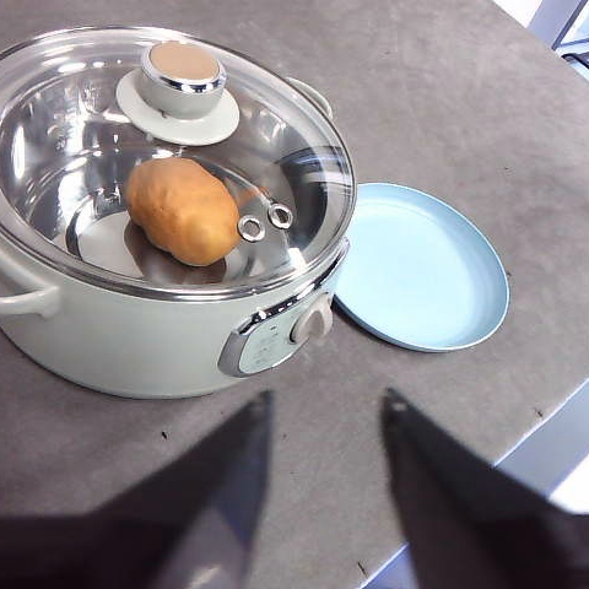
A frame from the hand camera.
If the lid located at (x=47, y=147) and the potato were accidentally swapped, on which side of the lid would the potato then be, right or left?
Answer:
left
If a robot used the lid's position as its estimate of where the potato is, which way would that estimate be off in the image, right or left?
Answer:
left
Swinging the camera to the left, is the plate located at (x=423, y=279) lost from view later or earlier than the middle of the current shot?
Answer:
earlier
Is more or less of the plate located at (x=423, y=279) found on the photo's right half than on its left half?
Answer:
more
